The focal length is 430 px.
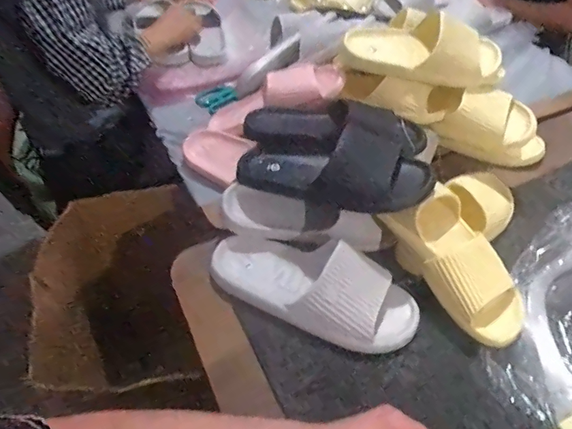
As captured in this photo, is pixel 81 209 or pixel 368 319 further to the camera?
pixel 81 209

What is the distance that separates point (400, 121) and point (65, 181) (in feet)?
2.740

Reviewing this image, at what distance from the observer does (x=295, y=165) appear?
0.618 meters

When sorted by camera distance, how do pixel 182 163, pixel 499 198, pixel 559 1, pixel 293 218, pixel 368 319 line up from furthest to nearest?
pixel 559 1 > pixel 182 163 > pixel 499 198 > pixel 293 218 > pixel 368 319

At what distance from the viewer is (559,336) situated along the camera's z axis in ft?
1.867

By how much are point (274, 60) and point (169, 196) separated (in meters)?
0.337

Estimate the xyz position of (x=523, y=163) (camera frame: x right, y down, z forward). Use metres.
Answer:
(0.434, -0.094, 0.794)

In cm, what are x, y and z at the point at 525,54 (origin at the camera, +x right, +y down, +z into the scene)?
(58.2, -38.9, 105.6)

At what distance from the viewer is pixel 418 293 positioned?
620mm

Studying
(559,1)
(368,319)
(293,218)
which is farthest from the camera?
(559,1)

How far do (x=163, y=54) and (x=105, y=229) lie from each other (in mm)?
360

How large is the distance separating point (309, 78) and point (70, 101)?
0.441 m

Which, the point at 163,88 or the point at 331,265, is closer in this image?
the point at 331,265

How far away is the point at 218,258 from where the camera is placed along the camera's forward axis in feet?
1.956

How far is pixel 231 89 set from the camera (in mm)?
867

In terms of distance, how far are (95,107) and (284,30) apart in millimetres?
384

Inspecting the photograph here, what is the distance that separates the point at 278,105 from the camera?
2.281 ft

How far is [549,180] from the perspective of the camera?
0.769 metres

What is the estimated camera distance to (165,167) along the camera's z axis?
101.9cm

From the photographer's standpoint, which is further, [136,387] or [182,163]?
[182,163]

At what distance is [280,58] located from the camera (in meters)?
0.851

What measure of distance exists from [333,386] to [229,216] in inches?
10.08

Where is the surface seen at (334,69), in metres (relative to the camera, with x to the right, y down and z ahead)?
(0.081, -0.245, 0.731)
